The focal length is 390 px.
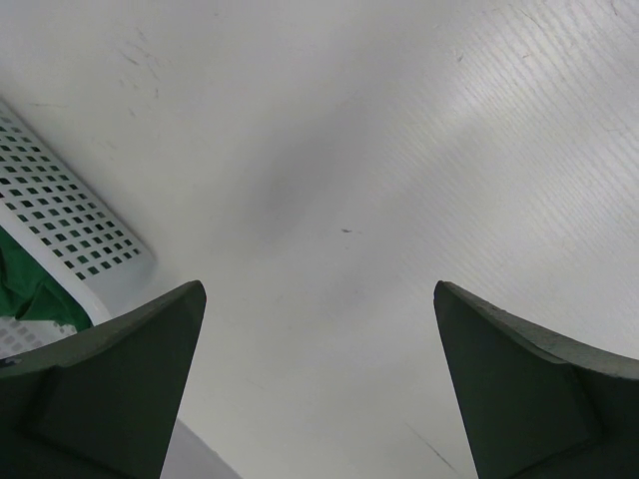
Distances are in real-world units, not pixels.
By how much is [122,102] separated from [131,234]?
0.363 feet

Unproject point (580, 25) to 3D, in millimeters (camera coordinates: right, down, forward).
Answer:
(142, -121, 212)

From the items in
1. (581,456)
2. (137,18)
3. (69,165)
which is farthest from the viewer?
(69,165)

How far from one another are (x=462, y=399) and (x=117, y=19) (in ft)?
1.068

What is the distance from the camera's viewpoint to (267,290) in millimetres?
330

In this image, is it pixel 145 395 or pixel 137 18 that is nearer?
pixel 145 395

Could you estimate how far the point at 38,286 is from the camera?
30.1 cm

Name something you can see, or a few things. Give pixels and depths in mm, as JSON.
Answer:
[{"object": "basket wall", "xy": [70, 230], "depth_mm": 279}]

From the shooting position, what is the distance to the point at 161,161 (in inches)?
12.26

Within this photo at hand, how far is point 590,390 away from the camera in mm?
64

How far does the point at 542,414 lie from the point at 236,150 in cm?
26.2

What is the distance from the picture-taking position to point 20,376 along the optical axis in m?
0.063

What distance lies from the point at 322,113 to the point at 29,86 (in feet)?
0.821

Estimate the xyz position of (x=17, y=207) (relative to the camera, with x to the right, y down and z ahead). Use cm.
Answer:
(-20.0, -2.5, 25.4)

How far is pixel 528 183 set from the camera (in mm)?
248

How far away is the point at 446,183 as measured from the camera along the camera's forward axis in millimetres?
261

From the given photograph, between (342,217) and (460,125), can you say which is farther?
(342,217)

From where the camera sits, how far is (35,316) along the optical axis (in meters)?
0.310
